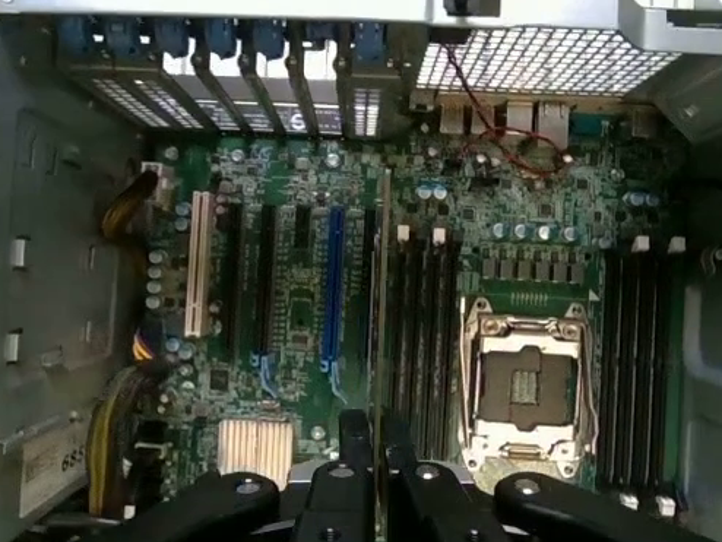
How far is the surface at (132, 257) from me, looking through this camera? 33.7cm
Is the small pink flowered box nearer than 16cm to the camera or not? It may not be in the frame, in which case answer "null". null
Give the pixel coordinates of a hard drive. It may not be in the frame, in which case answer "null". null
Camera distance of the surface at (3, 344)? 21.8cm
